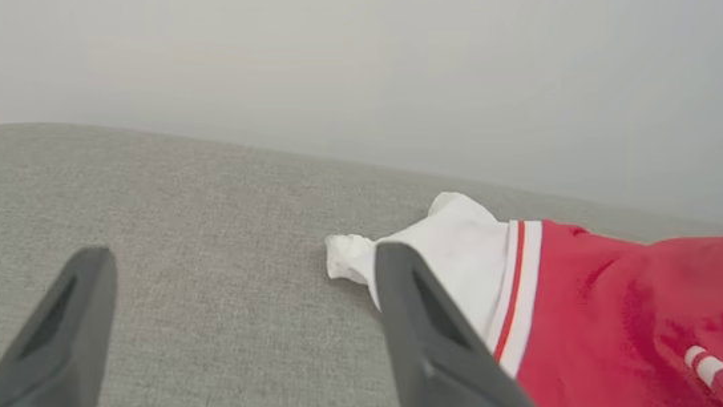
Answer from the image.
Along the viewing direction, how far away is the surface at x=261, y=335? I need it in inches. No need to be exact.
12 inches
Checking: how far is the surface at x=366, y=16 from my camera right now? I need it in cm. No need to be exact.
58 centimeters
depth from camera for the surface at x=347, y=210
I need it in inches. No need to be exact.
17 inches
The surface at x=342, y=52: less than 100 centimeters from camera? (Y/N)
Y
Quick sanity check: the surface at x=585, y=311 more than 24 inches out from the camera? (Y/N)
N
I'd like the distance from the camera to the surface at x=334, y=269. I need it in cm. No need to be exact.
36 centimeters
